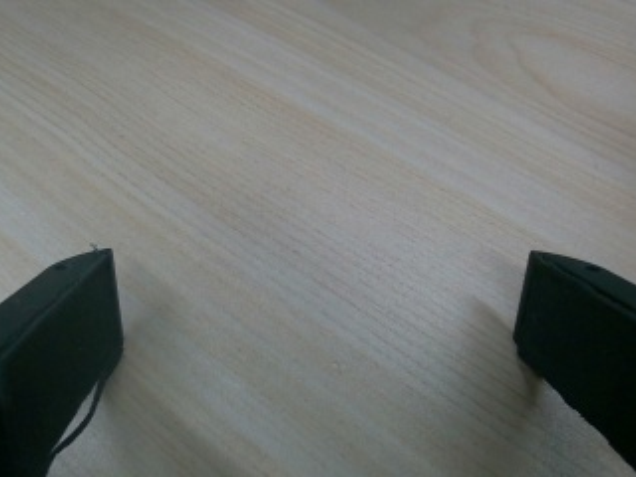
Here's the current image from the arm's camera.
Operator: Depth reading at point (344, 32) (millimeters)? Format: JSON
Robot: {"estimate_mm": 150}
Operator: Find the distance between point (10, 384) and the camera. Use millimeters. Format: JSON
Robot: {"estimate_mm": 52}
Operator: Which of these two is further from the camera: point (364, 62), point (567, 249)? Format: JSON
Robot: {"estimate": "point (364, 62)"}
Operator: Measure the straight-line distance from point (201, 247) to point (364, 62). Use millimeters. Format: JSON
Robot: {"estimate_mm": 83}
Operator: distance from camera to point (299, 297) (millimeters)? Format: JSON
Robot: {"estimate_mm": 106}
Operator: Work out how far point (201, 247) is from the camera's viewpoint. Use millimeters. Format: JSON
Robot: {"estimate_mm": 110}
